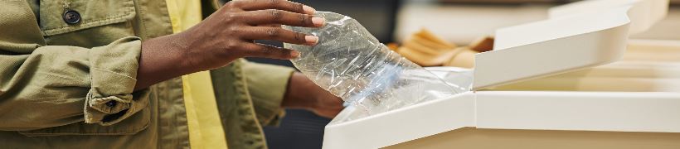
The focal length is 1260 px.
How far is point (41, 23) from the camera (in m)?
1.68
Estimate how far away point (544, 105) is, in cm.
135.4
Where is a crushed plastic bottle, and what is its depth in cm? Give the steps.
Pixel: (364, 68)
Opposite edges: (284, 26), (463, 91)
Size in the image = sqrt((463 - 284)**2 + (91 - 26)**2) = 190 px
Physical size ~ 24.6 cm
Distance = focal length * physical size / size in the image = 1260 * 24.6 / 190 = 163.1 cm
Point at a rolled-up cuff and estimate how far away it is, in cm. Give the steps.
Pixel: (114, 82)
Opposite edges: (105, 124), (123, 38)
Size in the image = sqrt((123 - 105)**2 + (124 - 38)**2) = 88 px
Physical size ~ 11.0 cm
Distance = focal length * physical size / size in the image = 1260 * 11.0 / 88 = 157.5 cm
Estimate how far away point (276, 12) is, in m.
1.50
